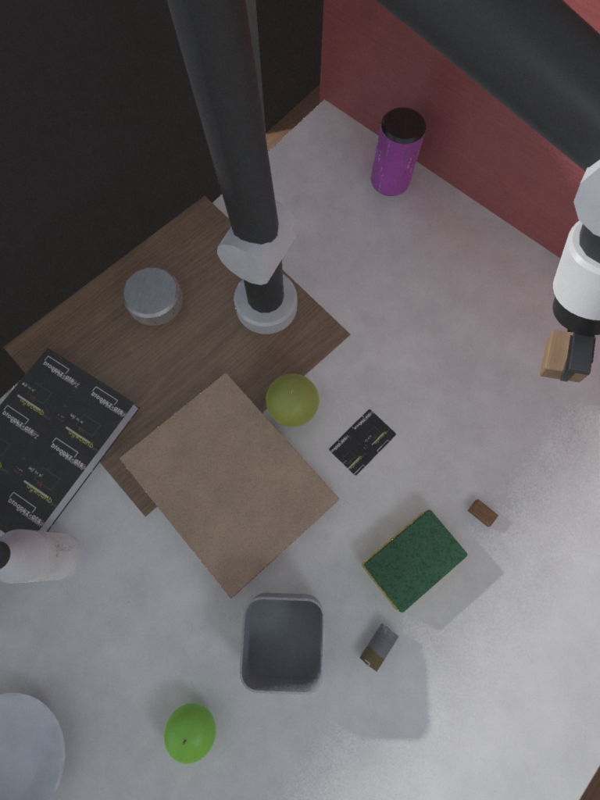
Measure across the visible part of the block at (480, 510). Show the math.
Actual size ≈ 3.5 cm
Edge pixels: (472, 504), (493, 521)
Size in the image = √((493 − 472)² + (521 − 504)²) = 27 px
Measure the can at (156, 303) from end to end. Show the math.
Actual size ≈ 8.9 cm
Edge pixels: (139, 269), (166, 323)
Size in the image = √((166 − 139)² + (323 − 269)²) = 60 px
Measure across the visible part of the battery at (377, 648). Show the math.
Actual size ≈ 5.1 cm
Edge pixels: (367, 665), (390, 629)
Size in the image = √((390 − 367)² + (665 − 629)²) = 43 px
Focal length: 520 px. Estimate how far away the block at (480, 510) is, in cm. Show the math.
Depth = focal length × actual size / size in the image = 520 × 3.5 / 27 = 67.4 cm
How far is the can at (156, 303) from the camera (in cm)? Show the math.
Depth = focal length × actual size / size in the image = 520 × 8.9 / 60 = 77.1 cm
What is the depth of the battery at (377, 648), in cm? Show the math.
Depth = focal length × actual size / size in the image = 520 × 5.1 / 43 = 61.7 cm
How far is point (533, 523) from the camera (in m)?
0.712
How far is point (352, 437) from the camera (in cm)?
74.6
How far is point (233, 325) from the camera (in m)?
0.795
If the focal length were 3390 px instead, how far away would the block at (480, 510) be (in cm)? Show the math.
Depth = focal length × actual size / size in the image = 3390 × 3.5 / 27 = 439.4 cm
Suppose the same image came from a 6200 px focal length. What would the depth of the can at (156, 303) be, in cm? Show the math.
Depth = focal length × actual size / size in the image = 6200 × 8.9 / 60 = 919.7 cm
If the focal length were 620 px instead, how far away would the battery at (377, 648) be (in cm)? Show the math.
Depth = focal length × actual size / size in the image = 620 × 5.1 / 43 = 73.5 cm
